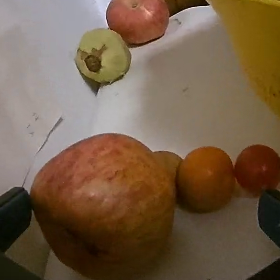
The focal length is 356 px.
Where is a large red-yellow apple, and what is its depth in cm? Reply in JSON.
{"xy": [104, 205], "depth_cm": 12.5}
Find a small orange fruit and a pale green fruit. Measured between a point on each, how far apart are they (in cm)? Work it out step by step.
Small orange fruit: at (206, 179), depth ≈ 16.2 cm
Pale green fruit: at (102, 60), depth ≈ 31.1 cm
Offset in the image plane ≈ 9.9 cm
Depth offset = 31.1 − 16.2 = 14.9 cm
Straight-line distance = √(offset in the image plane² + depth offset²) = √(9.9² + 14.9²) = 17.9 cm
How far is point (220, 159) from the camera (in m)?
0.166
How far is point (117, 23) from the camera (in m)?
0.369
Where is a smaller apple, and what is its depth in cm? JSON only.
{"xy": [136, 14], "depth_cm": 36.1}
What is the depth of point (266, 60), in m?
0.141
